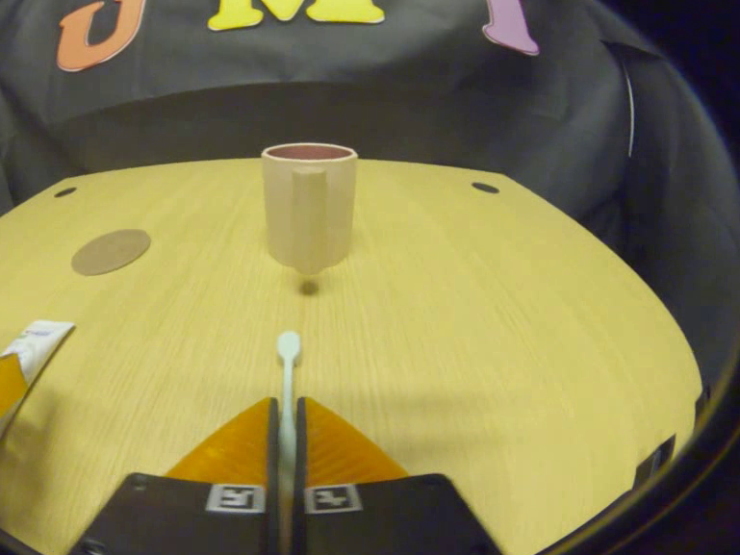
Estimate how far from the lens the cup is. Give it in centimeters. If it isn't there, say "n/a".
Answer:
It's 19 cm away.
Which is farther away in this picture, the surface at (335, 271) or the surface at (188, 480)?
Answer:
The surface at (335, 271) is deeper.
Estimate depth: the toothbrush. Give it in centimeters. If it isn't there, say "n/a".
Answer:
Maybe 16 cm.
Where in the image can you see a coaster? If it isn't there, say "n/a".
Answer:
(111, 252)
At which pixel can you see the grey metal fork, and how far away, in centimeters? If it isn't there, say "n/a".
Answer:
n/a
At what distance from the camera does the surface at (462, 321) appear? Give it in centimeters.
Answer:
I'd say 23 cm.
